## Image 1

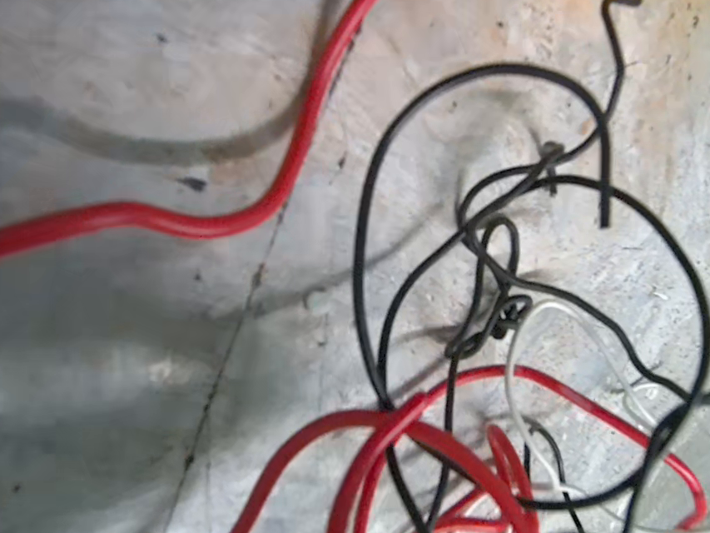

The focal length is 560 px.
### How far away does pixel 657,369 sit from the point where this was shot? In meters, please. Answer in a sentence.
Its depth is about 0.201 m.

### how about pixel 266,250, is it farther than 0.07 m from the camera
yes

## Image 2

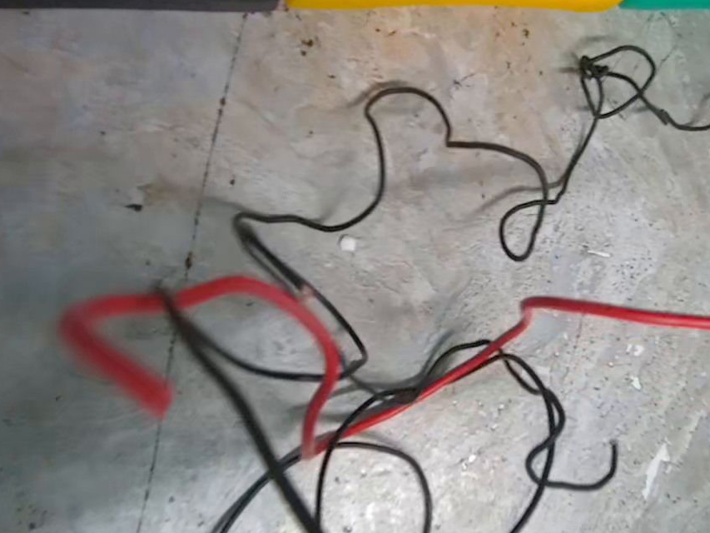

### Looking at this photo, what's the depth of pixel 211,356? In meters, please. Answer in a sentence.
Pixel 211,356 sits about 0.169 m away.

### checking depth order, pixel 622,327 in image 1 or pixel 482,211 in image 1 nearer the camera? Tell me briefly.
pixel 482,211 in image 1

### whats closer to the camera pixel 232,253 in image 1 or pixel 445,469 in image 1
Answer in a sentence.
Pixel 232,253 in image 1 sits closer.

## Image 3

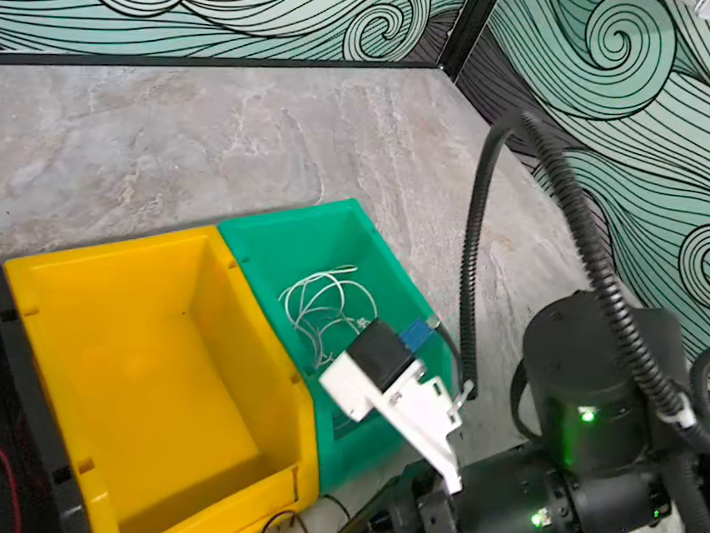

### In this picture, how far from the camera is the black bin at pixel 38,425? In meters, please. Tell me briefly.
Estimated at 0.298 m.

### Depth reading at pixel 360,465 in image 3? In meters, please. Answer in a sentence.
The depth is 0.387 m.

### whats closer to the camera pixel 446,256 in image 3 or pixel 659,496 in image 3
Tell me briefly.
Should be pixel 659,496 in image 3.

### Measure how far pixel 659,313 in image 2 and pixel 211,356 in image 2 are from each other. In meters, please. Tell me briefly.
approx 0.177 m

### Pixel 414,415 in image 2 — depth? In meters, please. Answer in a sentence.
Its depth is about 0.187 m.

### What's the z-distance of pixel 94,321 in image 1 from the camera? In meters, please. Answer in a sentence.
That's 0.092 m.

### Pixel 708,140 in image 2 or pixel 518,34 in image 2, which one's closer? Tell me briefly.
Pixel 518,34 in image 2, I think.

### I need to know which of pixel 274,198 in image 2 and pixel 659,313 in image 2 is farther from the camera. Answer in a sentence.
Pixel 659,313 in image 2 is further.

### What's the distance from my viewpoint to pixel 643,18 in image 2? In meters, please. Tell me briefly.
Around 0.226 m.

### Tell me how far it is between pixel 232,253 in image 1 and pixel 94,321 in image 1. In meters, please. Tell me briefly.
Looks like 0.022 m.

